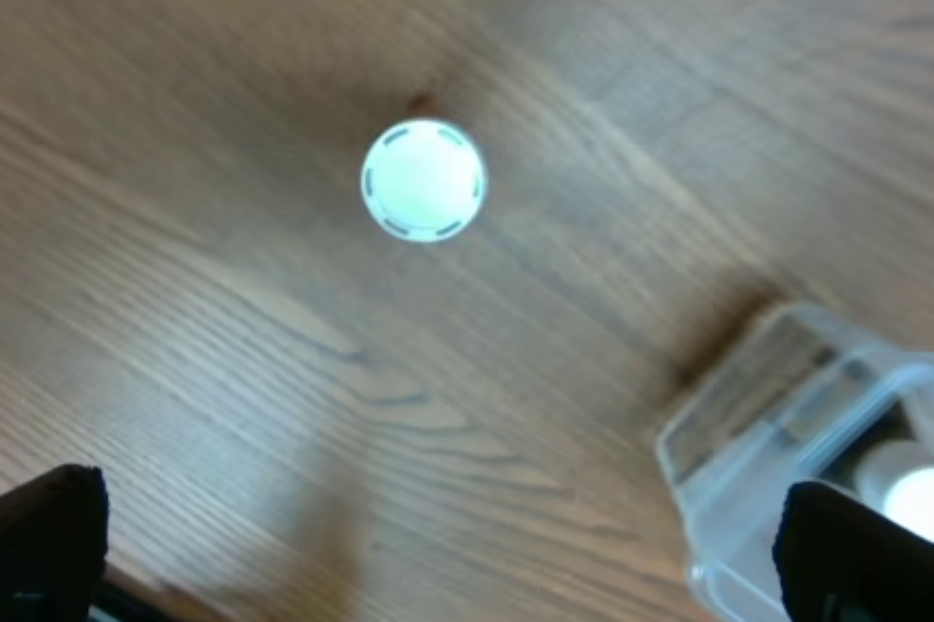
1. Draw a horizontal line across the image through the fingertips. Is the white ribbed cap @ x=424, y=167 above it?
yes
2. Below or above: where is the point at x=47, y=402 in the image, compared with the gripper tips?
above
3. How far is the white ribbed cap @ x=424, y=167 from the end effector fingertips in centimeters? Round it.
11
